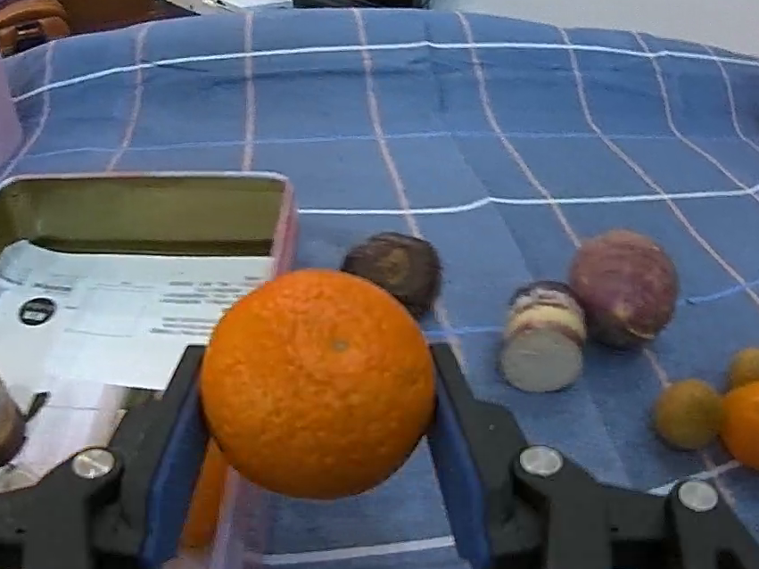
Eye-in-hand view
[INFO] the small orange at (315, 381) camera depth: 3.5 inches
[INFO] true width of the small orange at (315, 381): 1.7 inches
